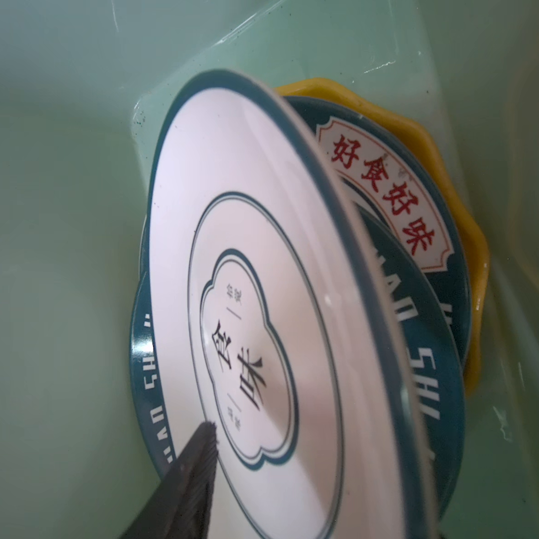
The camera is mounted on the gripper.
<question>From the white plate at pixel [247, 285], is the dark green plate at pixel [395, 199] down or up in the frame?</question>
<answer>Up</answer>
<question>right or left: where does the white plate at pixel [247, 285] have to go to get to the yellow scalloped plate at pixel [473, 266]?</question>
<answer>Right</answer>
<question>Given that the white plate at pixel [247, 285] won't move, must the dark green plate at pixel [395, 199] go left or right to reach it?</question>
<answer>Left</answer>
